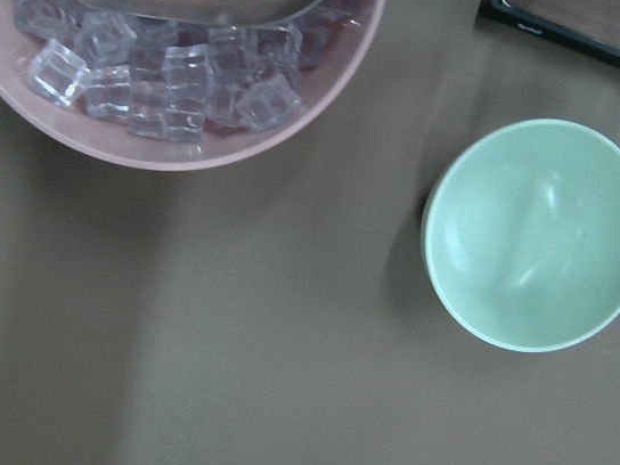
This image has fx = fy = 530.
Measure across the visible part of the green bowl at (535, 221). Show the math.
True size ≈ 13.6 cm
Edge pixels: (534, 120), (534, 351)
Apparent size = 351 - 120 = 231 px
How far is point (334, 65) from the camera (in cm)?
26.2
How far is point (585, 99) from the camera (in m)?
0.357
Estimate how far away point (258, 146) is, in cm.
24.6
